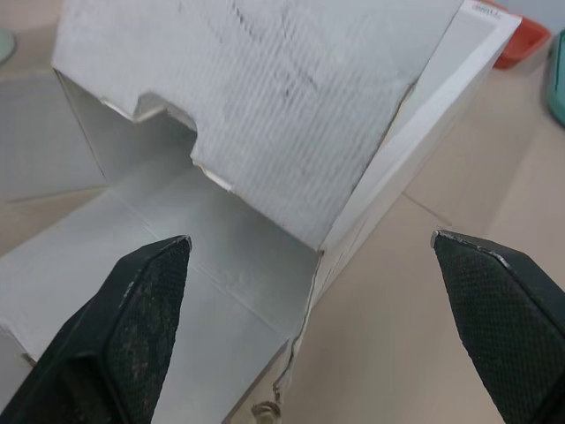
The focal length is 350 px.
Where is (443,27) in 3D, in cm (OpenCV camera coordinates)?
(3.8, -4.3, 8.1)

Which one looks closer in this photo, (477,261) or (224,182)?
(477,261)

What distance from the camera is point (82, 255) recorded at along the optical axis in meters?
0.20

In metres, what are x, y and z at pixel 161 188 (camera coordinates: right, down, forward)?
(-0.080, -0.015, 0.230)

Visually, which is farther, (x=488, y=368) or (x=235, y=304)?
(x=235, y=304)

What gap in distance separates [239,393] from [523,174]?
0.27 meters

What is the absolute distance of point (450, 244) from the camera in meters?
0.09

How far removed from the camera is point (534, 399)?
61 mm

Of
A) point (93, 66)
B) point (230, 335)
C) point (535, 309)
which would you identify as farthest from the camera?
point (230, 335)

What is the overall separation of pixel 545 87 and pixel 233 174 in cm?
40.4

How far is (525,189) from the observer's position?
265 millimetres

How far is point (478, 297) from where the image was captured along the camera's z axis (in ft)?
0.26

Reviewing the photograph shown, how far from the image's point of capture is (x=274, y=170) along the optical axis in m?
0.10

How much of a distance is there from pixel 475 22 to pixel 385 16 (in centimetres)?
20.7

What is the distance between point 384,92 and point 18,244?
0.21m

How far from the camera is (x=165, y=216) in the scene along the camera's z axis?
0.22 m

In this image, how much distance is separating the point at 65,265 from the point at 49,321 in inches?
1.24

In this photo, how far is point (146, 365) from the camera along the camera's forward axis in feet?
0.22

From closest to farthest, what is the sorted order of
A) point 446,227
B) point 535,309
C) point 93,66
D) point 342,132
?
point 535,309, point 342,132, point 93,66, point 446,227

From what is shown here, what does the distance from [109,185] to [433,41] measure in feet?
0.69

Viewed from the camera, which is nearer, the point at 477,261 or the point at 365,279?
the point at 477,261

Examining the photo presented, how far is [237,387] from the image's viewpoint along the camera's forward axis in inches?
6.35

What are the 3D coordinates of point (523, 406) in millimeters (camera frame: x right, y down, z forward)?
(44, 36, 63)
